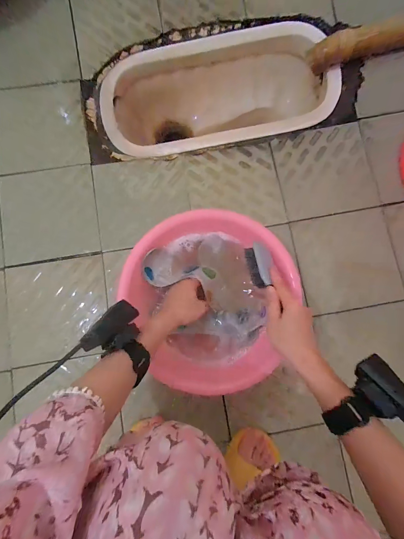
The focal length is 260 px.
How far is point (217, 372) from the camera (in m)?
0.43
